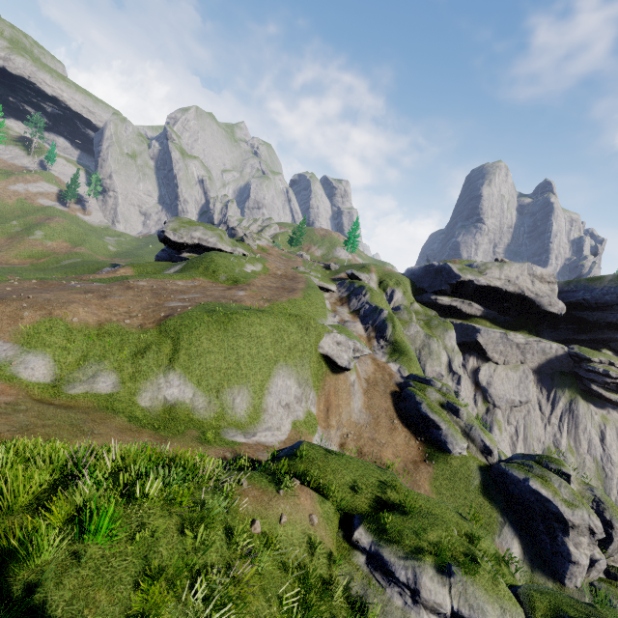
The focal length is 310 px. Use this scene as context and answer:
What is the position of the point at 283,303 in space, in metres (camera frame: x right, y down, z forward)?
(-2.47, -0.51, 29.78)

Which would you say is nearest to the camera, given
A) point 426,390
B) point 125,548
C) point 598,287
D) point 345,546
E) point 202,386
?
point 125,548

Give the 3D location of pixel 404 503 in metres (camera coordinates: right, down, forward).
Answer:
(3.64, 7.45, 11.84)

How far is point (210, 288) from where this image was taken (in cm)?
3078

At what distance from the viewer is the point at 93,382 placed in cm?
1611

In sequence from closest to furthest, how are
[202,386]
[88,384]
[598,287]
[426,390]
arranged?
[88,384] < [202,386] < [426,390] < [598,287]

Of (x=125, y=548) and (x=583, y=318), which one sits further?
(x=583, y=318)

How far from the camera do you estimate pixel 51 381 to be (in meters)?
15.3

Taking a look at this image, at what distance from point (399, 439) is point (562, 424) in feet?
143

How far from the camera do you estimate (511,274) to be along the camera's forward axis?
55.4 m

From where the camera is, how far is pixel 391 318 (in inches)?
1491

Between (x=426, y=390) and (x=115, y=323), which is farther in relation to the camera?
(x=426, y=390)

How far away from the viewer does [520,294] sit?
54.5m

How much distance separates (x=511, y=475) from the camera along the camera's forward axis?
68.0ft

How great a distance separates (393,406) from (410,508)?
1593 cm

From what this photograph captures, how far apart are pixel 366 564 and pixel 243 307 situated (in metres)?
18.5

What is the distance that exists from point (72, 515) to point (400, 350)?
31792 millimetres

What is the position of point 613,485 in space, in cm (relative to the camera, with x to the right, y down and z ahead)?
(4535, 2623, 4600)

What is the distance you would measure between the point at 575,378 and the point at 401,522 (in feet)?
199

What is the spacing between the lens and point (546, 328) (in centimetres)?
6112

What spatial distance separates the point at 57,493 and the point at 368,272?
57067 millimetres

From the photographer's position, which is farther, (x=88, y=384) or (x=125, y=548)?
(x=88, y=384)

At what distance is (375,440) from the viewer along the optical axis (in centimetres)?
2342
